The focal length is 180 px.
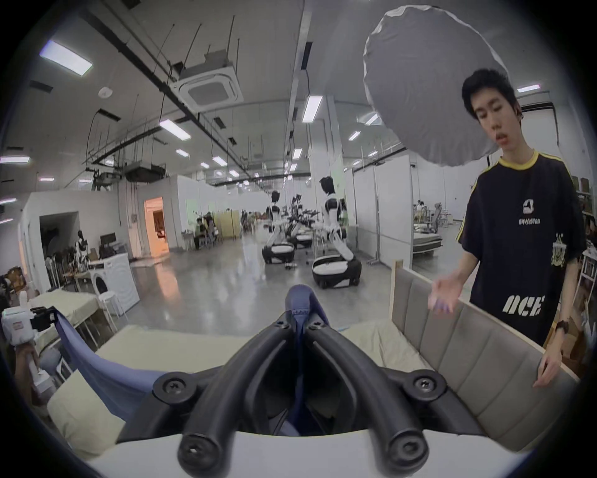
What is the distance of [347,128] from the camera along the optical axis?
6.914 m

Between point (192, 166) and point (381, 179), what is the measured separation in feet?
27.060

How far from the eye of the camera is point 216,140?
4884 mm

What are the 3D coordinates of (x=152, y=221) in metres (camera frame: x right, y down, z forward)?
(-6.547, -0.819, 6.163)

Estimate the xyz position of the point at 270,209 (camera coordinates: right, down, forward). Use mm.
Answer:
(-606, -641, 3707)

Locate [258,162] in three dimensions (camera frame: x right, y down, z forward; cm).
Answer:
(-196.2, -378.2, 812.0)

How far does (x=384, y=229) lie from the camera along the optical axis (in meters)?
2.894

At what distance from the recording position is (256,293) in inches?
101.69

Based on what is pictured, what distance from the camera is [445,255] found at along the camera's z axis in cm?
313.4

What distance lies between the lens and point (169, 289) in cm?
276.4

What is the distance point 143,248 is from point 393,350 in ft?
29.156

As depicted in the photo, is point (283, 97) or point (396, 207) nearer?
point (396, 207)

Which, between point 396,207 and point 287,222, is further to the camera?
point 287,222

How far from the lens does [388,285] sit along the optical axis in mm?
2306

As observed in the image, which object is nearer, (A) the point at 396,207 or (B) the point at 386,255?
(A) the point at 396,207

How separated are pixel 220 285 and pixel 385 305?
2682 millimetres

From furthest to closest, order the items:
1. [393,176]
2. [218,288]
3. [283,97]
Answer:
[283,97]
[218,288]
[393,176]

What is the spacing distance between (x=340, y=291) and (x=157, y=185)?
7910mm

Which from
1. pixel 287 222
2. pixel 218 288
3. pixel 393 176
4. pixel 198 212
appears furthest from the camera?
pixel 198 212

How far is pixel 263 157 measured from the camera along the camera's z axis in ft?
26.762

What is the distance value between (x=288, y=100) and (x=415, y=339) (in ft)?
23.829

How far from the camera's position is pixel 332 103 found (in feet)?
17.281

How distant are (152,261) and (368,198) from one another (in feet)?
22.801
